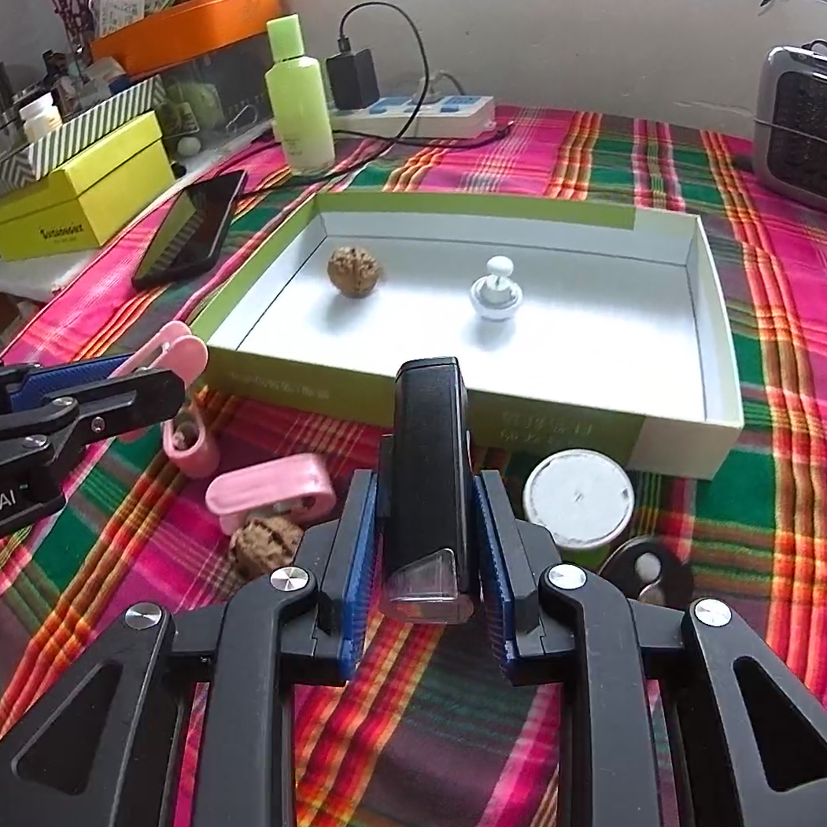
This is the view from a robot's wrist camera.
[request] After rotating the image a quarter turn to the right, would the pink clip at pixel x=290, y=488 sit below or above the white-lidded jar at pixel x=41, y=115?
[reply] below
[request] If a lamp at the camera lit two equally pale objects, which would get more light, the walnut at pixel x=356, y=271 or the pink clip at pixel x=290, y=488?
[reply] the pink clip
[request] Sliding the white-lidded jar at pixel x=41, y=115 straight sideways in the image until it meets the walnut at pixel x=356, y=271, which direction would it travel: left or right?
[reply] right
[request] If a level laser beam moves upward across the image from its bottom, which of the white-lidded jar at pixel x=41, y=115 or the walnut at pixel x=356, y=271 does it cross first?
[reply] the walnut
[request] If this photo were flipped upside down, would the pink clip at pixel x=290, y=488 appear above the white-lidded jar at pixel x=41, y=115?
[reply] yes
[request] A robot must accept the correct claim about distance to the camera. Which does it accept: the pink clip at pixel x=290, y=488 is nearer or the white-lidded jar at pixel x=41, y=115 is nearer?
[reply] the pink clip is nearer
